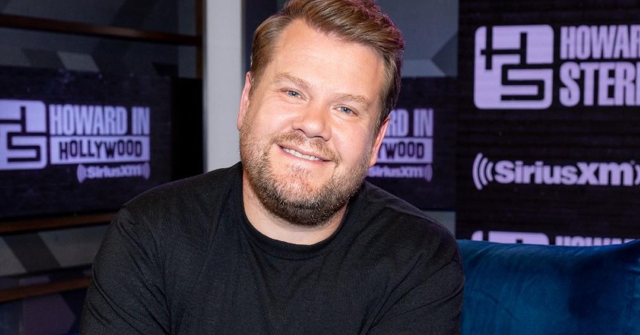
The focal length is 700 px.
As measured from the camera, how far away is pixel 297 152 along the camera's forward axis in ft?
4.57

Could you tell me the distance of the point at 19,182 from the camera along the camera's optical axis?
3413 mm

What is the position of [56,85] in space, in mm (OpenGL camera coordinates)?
(-1296, 400, -3483)

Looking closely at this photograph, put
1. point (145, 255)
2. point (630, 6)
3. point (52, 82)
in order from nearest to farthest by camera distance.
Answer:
point (145, 255)
point (630, 6)
point (52, 82)

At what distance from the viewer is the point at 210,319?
51.3 inches

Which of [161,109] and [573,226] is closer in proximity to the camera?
[573,226]

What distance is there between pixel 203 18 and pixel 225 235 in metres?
3.01

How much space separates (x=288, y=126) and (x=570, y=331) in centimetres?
65

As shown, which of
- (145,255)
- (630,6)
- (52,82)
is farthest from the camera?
(52,82)

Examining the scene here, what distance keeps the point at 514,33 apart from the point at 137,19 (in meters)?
2.42

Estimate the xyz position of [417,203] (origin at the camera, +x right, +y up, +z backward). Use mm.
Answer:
(576, -211, -4125)

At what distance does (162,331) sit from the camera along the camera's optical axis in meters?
1.30

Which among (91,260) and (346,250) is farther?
(91,260)

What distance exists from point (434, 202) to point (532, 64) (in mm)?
1384

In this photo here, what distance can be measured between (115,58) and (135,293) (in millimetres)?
3175

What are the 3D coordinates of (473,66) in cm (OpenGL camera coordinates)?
(65, 43, -296)

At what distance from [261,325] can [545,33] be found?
6.77ft

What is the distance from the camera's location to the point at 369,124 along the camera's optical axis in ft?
4.71

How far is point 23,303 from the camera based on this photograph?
11.4 feet

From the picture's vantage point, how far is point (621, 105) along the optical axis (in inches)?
110

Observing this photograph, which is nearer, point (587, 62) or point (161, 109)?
point (587, 62)

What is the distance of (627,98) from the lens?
109 inches

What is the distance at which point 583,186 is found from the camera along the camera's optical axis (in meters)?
2.85
